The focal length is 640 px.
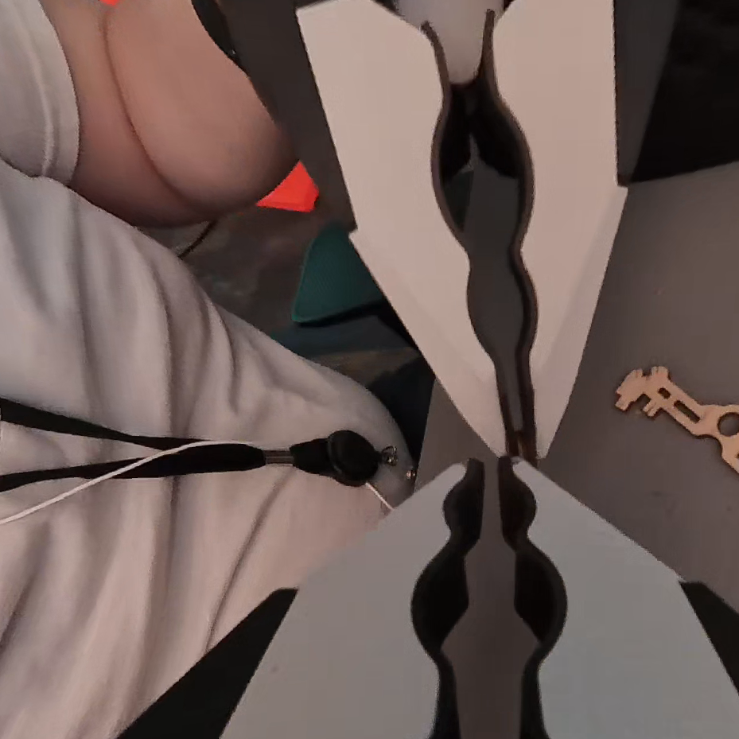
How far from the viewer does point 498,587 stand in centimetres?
20.2

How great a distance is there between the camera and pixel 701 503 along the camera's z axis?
0.17 metres

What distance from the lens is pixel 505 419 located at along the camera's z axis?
0.500 ft

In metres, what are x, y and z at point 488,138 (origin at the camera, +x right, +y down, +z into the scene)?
(0.038, -0.066, 0.209)

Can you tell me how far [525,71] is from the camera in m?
0.14

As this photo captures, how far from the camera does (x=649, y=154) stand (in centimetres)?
22.7

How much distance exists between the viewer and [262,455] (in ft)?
1.06

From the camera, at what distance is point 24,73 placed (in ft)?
1.20

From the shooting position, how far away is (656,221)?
22.4 centimetres

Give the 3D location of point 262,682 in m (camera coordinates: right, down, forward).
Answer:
(-0.013, 0.039, 0.077)

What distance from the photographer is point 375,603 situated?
0.291 ft

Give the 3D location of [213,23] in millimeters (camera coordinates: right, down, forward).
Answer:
(-53, -125, 298)
